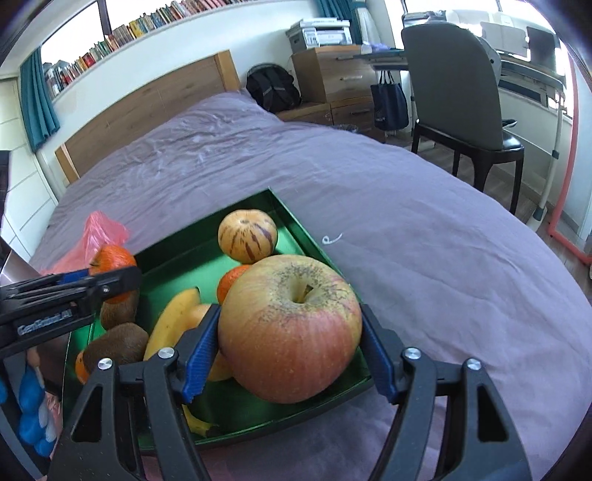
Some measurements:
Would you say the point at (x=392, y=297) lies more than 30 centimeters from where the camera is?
No
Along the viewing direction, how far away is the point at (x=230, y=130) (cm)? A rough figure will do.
81 centimeters
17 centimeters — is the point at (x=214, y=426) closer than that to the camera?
Yes
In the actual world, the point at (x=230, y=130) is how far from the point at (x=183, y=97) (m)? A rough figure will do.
0.83 meters
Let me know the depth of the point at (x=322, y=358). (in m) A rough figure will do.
0.08 meters
